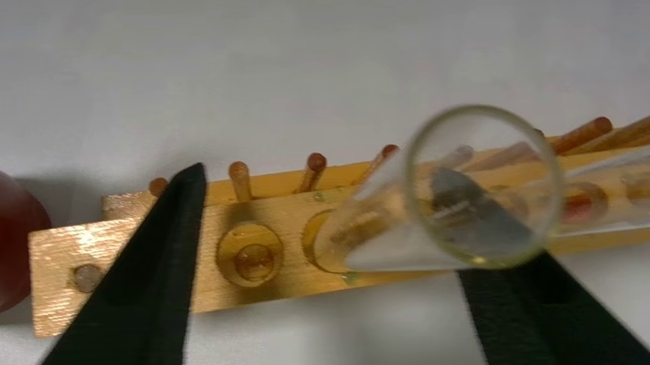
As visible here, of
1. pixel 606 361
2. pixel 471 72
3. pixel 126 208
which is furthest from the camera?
pixel 471 72

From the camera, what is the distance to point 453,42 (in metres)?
0.271

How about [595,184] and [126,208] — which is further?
[126,208]

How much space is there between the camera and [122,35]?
0.812 ft

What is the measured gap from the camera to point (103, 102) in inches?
9.27

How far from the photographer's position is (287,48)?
25.7cm

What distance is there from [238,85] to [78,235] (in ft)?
0.460

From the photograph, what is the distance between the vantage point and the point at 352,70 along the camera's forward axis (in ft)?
0.846

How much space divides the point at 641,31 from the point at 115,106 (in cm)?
32.9

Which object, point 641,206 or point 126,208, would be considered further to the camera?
point 126,208

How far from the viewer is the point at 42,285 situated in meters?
0.128

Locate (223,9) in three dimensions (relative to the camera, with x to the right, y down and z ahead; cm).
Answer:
(-6.3, -10.7, 25.9)

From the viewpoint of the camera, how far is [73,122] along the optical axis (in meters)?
0.230

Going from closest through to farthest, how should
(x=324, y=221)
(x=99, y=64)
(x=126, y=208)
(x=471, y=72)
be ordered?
(x=324, y=221)
(x=126, y=208)
(x=99, y=64)
(x=471, y=72)

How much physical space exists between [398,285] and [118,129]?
17.8 centimetres

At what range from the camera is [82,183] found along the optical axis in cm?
22.2

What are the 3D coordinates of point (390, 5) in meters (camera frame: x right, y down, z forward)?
(0.040, -0.111, 0.272)

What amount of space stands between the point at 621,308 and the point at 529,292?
20.5 centimetres

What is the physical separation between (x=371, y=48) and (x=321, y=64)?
0.106 feet

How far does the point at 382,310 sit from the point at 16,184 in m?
0.194

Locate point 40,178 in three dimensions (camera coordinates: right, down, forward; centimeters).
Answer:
(-15.7, -0.2, 22.0)

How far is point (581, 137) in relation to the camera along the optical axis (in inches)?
7.31

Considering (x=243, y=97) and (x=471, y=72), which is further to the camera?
(x=471, y=72)
